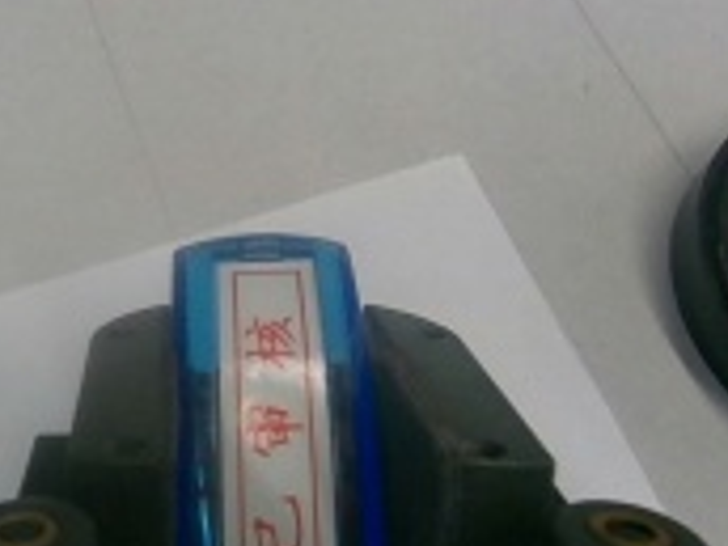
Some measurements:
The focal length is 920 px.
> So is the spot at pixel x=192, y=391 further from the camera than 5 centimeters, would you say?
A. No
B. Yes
B
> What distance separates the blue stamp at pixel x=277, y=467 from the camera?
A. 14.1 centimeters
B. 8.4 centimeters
B
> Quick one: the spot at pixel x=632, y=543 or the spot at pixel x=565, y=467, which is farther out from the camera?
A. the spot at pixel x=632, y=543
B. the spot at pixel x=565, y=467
B
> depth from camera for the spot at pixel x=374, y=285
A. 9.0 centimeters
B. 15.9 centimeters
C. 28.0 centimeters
B
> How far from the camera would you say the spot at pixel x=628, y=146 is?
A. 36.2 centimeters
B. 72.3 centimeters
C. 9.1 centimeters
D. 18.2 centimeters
D
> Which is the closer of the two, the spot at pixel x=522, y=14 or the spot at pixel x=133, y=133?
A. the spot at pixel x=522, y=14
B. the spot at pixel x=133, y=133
B
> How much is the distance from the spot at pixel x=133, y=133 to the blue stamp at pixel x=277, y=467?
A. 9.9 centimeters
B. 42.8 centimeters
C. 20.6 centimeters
A
